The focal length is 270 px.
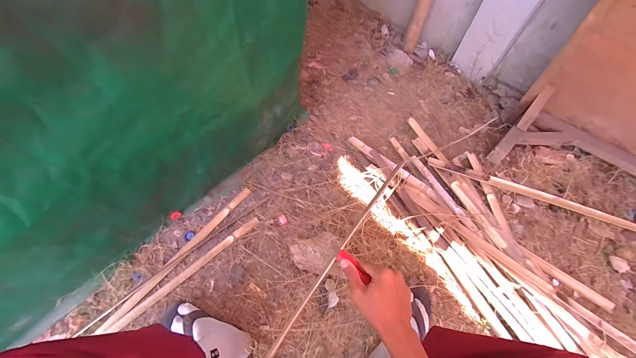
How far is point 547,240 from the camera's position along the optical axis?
87.1 centimetres

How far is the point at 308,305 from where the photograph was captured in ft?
2.484

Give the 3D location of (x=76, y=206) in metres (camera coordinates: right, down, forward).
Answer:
(-0.462, 0.053, 0.514)

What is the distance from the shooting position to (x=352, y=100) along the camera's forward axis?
3.927 ft

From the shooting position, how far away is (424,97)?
118.2 centimetres

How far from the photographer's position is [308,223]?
2.949 ft

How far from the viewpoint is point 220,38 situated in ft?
1.696

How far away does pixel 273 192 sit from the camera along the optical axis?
936 millimetres

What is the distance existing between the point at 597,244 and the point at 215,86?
1.228m

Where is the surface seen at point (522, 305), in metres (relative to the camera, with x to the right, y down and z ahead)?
(0.561, 0.348, 0.737)

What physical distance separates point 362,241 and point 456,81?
91.6 cm

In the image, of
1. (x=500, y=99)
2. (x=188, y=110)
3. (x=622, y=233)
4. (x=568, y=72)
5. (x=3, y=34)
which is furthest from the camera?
(x=500, y=99)

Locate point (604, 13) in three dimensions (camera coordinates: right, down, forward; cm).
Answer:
(94.0, -54.2, 88.2)

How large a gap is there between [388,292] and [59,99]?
1.851ft

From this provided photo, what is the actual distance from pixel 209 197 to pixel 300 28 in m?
0.595

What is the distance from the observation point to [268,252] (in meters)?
0.839

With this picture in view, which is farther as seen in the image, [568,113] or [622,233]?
[568,113]

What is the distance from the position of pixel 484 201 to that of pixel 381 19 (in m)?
1.050

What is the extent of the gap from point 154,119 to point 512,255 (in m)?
0.999

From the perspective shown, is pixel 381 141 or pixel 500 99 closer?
pixel 381 141

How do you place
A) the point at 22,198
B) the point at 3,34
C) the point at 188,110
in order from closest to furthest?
the point at 3,34, the point at 22,198, the point at 188,110

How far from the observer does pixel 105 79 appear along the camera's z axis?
40.8cm
